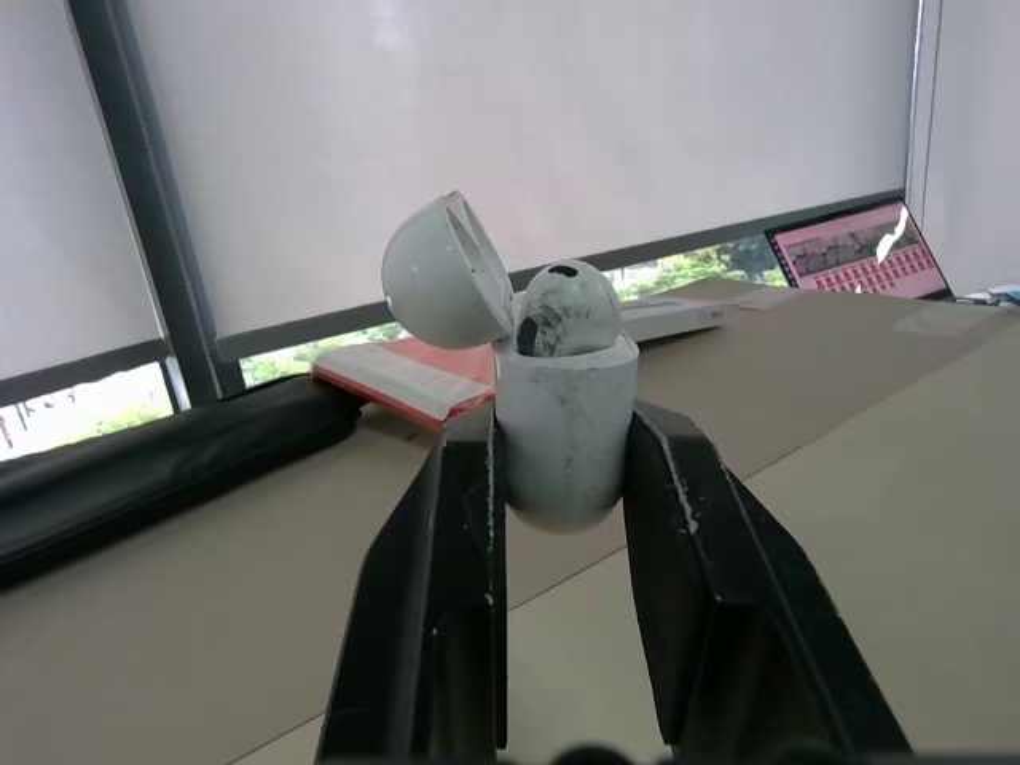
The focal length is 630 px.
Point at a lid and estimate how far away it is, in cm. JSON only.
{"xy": [448, 290], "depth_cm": 7.8}
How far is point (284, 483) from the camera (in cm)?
40.8
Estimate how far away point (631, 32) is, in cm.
89.1
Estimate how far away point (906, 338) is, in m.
0.52
